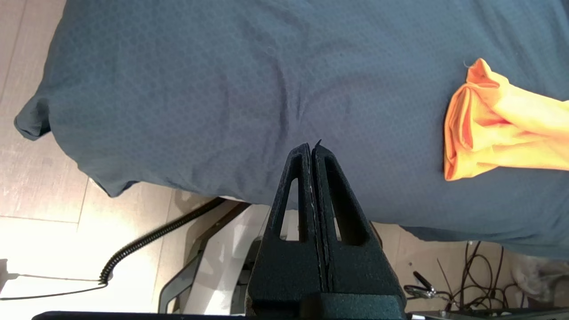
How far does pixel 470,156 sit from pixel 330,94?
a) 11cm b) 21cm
b)
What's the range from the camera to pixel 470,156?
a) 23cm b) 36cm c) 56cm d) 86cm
b)
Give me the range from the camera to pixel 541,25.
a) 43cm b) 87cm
a)
